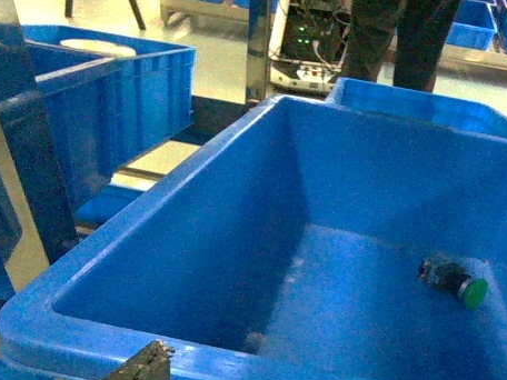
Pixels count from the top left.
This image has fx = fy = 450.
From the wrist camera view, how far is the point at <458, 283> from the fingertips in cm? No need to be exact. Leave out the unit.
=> 44
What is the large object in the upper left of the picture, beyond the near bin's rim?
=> A blue plastic bin
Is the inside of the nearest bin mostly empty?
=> Yes, most of the bin's interior is empty.
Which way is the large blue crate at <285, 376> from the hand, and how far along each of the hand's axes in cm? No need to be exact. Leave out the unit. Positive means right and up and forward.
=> [-2, -4, +4]
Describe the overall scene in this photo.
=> A large, open blue plastic bin fills most of the view, nearly empty except for a small dark item with a round green end. More blue containers stand to the left and behind it. Metal framing and dark upright shapes are visible in the background.
